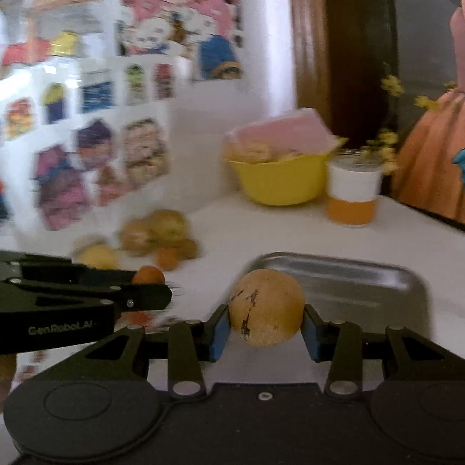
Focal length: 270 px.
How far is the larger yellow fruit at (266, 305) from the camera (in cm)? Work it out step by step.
Actual size: about 3.8 cm
Edge pixels: (260, 346), (272, 269)
Size in the image = sqrt((272 - 260)^2 + (346 - 269)^2) = 78 px
Distance = focal length * actual size / size in the image = 270 * 3.8 / 78 = 13.2 cm
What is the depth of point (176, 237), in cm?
35.7
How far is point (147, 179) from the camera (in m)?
0.374
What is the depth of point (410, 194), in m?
0.647
